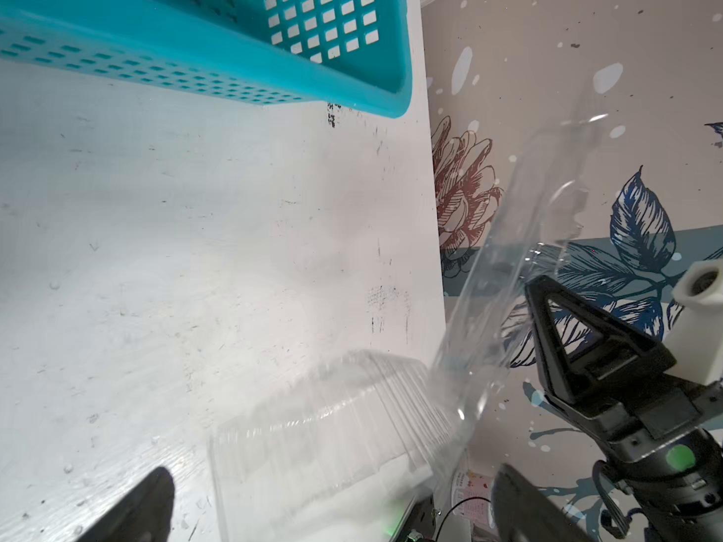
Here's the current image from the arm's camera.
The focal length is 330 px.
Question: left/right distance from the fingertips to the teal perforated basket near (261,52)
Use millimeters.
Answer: The lateral move that lines the hand up with the teal perforated basket near (261,52) is 24 millimeters to the left.

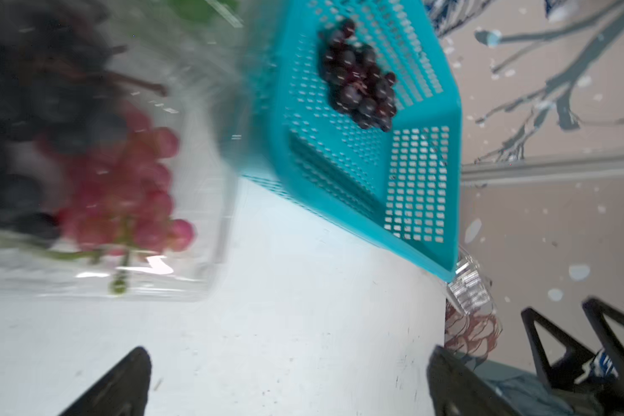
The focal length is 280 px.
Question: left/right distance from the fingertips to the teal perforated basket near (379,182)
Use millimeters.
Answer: The lateral move that lines the hand up with the teal perforated basket near (379,182) is 144 millimeters to the right.

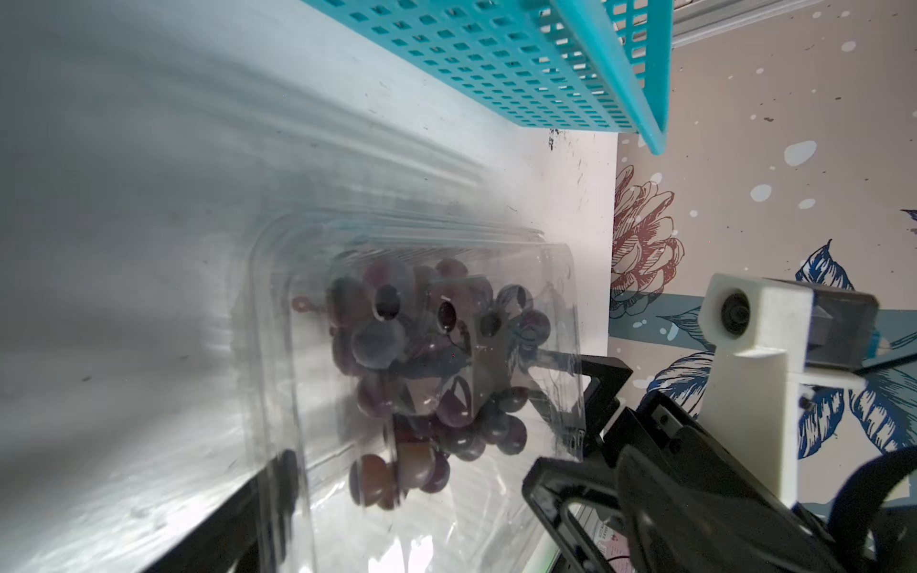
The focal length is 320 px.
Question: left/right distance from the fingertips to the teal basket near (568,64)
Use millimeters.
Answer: The lateral move that lines the hand up with the teal basket near (568,64) is 47 millimeters to the right.

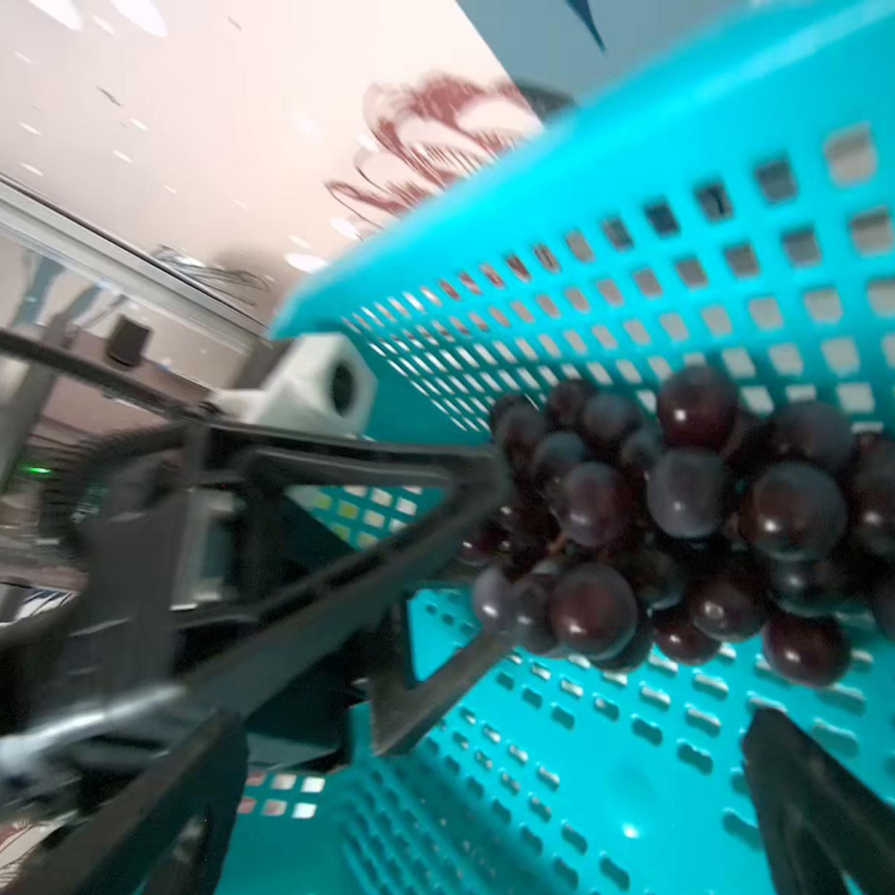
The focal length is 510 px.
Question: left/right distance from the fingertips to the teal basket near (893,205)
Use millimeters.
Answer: The lateral move that lines the hand up with the teal basket near (893,205) is 66 millimeters to the right.

